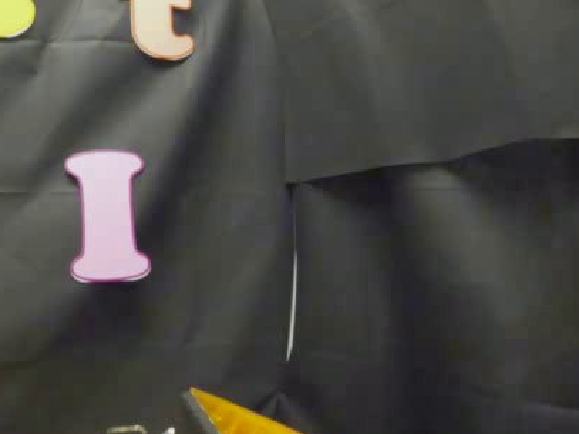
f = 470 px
Q: Which has the larger distance to the camera, the spot at column 66, row 53 or the spot at column 201, row 100?
A: the spot at column 201, row 100
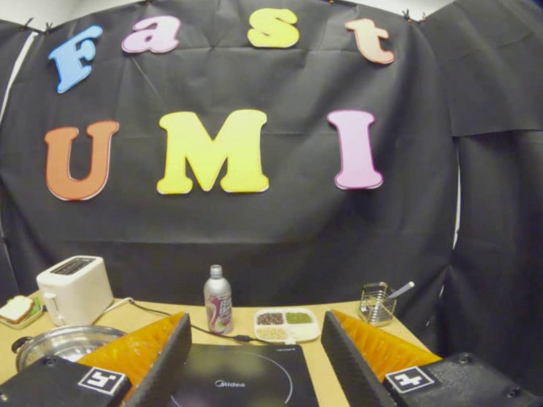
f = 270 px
Q: Which has the larger distance to the camera, the pot at column 65, row 342 or the spot at column 68, row 246?
A: the spot at column 68, row 246
